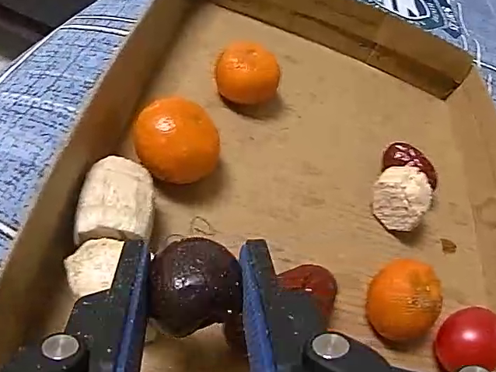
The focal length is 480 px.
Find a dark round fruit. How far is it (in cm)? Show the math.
Position in the image: (195, 274)
Edges: (196, 237), (196, 331)
Span in pixels = 331 - 237 = 94 px
Actual span: about 2.3 cm
Distance = focal length * actual span / span in pixels = 480 * 2.3 / 94 = 11.7 cm
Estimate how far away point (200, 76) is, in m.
0.25
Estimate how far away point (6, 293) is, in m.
0.12
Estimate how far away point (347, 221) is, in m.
0.20
